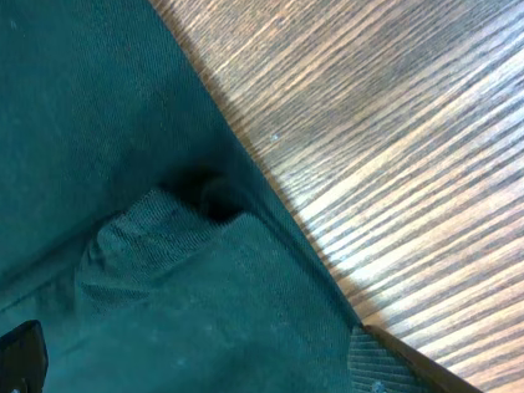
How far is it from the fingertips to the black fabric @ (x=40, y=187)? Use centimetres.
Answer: 10.6 centimetres
